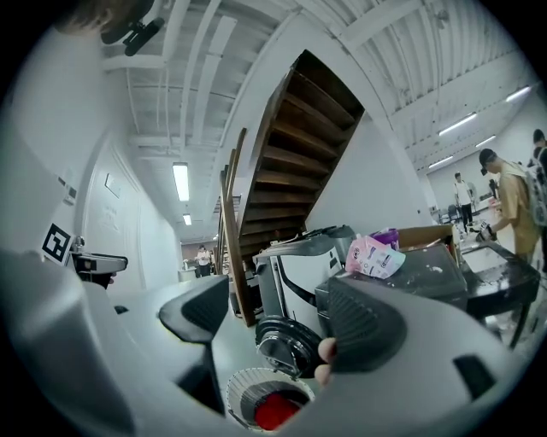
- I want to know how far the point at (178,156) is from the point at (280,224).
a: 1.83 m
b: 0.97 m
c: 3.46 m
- a
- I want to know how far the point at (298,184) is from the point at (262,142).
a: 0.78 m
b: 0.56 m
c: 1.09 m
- a
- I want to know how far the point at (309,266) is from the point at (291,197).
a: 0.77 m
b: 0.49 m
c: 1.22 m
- c
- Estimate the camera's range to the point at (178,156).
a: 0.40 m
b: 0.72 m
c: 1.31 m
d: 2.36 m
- c
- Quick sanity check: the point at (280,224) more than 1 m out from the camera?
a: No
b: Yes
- b
